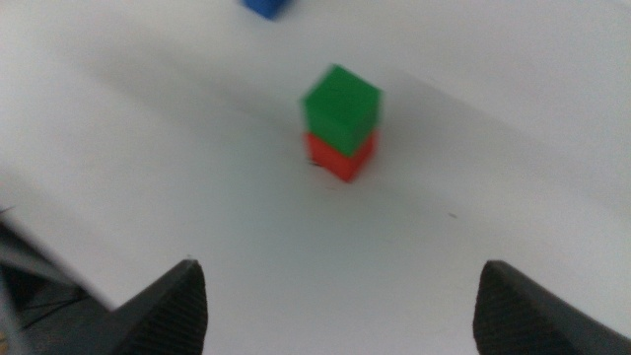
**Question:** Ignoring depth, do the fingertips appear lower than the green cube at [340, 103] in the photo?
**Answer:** yes

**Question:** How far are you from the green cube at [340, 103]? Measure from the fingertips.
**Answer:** roughly 27.2 centimetres

